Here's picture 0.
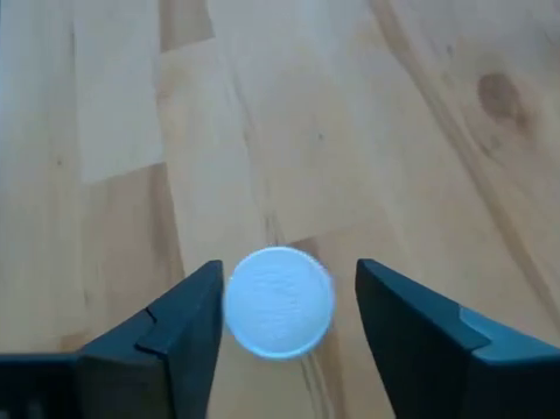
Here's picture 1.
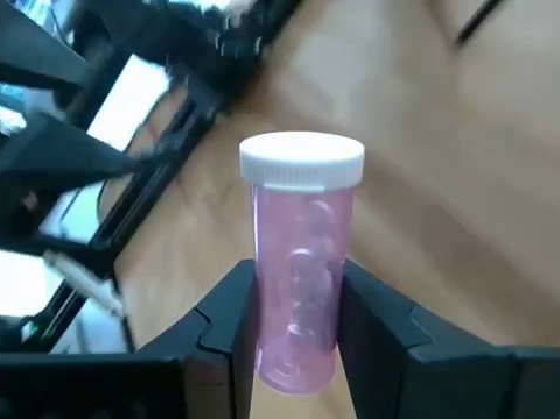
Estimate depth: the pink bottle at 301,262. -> 3.4 inches.
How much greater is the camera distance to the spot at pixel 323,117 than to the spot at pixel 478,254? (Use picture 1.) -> 5.3 inches.
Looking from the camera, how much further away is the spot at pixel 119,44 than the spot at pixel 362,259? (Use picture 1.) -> 3.4 inches.
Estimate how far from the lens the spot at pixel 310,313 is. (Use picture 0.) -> 3.6 inches.
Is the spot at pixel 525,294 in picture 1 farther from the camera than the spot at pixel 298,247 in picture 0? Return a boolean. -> True
